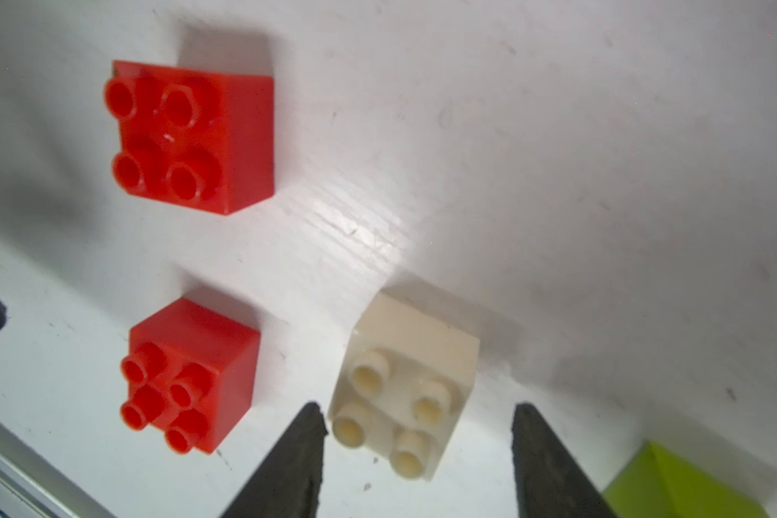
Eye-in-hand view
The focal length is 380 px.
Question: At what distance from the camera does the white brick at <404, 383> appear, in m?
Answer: approx. 0.09 m

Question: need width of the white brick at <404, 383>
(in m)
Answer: approx. 0.03 m

